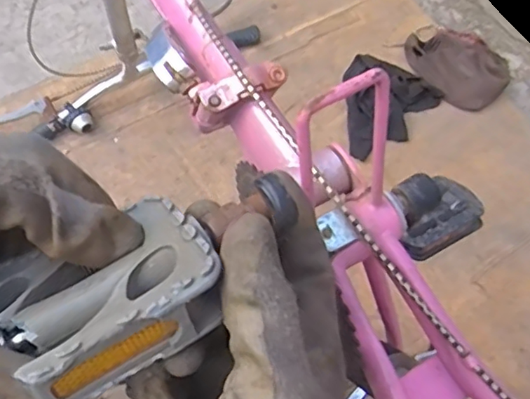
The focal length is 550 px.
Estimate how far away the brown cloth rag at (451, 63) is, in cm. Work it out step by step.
Opposite edges: (417, 29), (496, 98)
Physical span ≈ 20.4 cm
Span in the image = √((496 − 417)² + (98 − 29)²) = 105 px
Distance = focal length × physical span / span in the image = 550 × 20.4 / 105 = 106.9 cm
